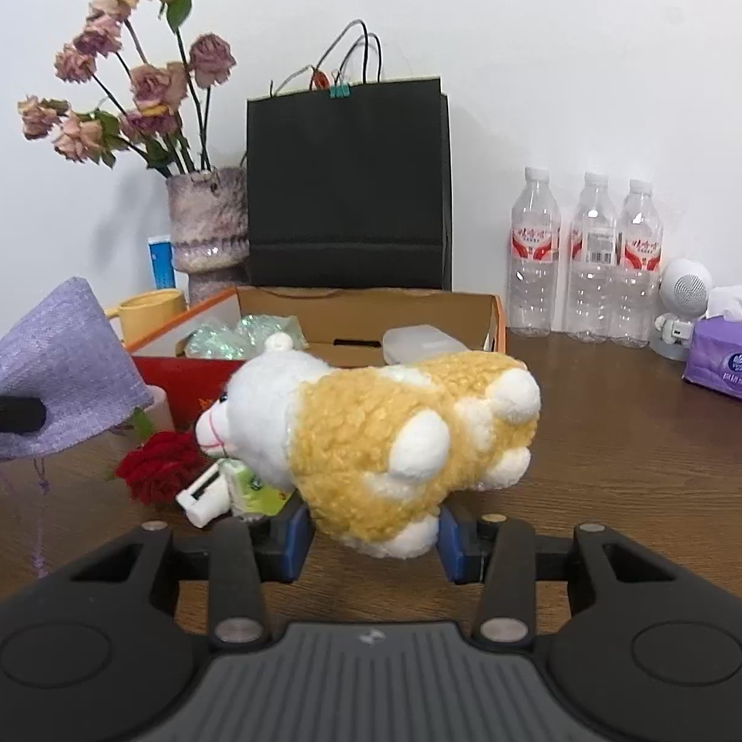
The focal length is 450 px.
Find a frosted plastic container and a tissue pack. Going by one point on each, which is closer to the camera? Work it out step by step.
Frosted plastic container: at (411, 343), depth: about 44.1 cm
Tissue pack: at (736, 359), depth: about 37.8 cm
Comparison: 37.8 < 44.1
Answer: tissue pack
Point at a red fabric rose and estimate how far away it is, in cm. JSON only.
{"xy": [159, 469], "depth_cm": 26.4}
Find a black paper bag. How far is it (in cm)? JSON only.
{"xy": [348, 175], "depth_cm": 49.2}
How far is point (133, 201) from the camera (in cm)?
72.6
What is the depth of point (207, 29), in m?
0.54
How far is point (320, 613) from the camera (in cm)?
20.9
